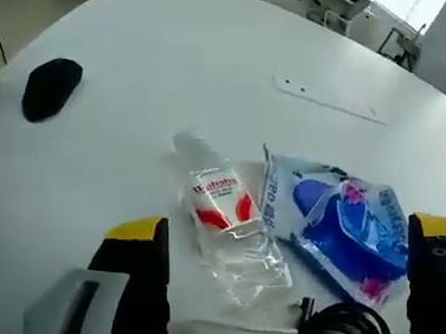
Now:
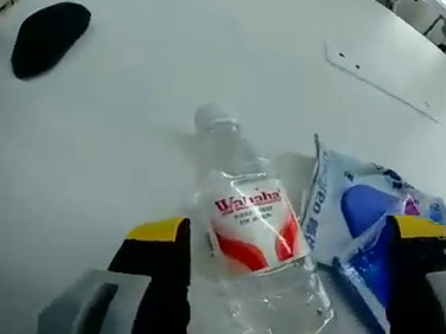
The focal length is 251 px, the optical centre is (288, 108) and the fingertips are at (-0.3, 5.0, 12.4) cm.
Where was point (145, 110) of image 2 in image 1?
[135, 139]
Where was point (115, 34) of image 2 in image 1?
[105, 81]
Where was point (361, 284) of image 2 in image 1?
[317, 252]
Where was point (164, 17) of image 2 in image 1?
[141, 65]
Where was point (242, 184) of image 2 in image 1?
[208, 174]
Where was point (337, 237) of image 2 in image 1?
[292, 218]
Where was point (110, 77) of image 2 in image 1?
[106, 116]
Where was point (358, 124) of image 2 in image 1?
[305, 135]
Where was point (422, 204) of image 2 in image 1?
[370, 192]
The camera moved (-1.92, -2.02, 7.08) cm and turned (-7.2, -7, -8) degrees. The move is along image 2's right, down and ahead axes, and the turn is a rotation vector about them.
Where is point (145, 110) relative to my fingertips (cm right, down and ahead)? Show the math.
In image 1: (135, 139)
Lens distortion: too large to triangulate
Depth by eye ≈ 18.2 cm
Right of the camera ≈ -11.8 cm
Down from the camera ≈ 0.2 cm
From the fingertips = (right, down, depth) - fingertips = (-11.8, 0.2, 18.2) - (-0.3, 5.0, 12.4) = (-11.5, -4.8, 5.8) cm
Between the fingers? no
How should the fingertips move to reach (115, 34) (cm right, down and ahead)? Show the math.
In image 1: (105, 81)
Lens distortion: too large to triangulate
Depth by eye ≈ 20.8 cm
Right of the camera ≈ -18.1 cm
Down from the camera ≈ -7.7 cm
From the fingertips = (right, down, depth) - fingertips = (-18.1, -7.7, 20.8) - (-0.3, 5.0, 12.4) = (-17.8, -12.7, 8.4) cm
Between the fingers? no
